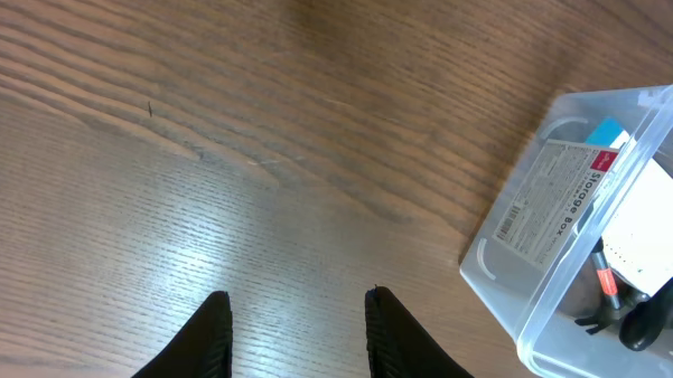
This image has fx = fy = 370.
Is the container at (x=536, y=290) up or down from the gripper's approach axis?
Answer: down
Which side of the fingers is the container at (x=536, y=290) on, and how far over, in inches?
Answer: right 5.0 inches
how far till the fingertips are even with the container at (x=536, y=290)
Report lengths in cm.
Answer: approximately 8.8 centimetres
